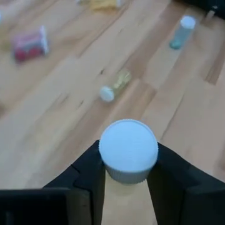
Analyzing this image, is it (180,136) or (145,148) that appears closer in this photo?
(145,148)

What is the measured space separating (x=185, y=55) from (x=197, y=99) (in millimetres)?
106

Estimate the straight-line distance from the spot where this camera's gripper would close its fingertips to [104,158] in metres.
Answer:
0.027

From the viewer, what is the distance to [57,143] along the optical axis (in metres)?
0.296

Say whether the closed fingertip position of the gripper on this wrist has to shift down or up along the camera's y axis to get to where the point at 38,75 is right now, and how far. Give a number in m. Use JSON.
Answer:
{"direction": "up", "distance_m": 0.083}

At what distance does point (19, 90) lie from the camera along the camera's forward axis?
0.326 m

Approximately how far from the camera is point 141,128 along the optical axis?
0.307ft

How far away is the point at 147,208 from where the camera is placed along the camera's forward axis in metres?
0.273

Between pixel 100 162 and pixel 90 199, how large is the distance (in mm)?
20

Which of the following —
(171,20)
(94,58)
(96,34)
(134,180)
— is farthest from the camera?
(171,20)

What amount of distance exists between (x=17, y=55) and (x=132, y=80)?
21.0 cm

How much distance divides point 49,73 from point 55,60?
32mm

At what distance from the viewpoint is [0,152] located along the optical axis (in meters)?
0.276

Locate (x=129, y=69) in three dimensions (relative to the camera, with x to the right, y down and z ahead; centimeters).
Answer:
(3.1, -8.1, 38.3)

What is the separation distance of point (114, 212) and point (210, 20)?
0.483 metres

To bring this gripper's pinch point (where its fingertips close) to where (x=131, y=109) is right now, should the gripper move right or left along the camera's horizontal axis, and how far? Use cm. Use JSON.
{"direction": "right", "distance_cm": 2.6}

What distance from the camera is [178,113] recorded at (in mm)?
354

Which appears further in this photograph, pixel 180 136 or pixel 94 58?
pixel 94 58

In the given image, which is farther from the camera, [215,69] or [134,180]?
[215,69]

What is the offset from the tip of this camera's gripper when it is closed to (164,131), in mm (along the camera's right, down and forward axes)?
(79, 10, 224)

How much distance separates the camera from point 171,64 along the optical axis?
1.333ft

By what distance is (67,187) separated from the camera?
0.196 feet

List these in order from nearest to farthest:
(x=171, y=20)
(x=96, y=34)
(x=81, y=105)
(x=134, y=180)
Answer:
(x=134, y=180), (x=81, y=105), (x=96, y=34), (x=171, y=20)

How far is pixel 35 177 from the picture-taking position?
269mm

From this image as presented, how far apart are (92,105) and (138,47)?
169mm

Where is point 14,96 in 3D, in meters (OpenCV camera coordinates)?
(-0.159, -0.026, 0.320)

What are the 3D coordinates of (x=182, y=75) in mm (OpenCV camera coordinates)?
(136, -72, 397)
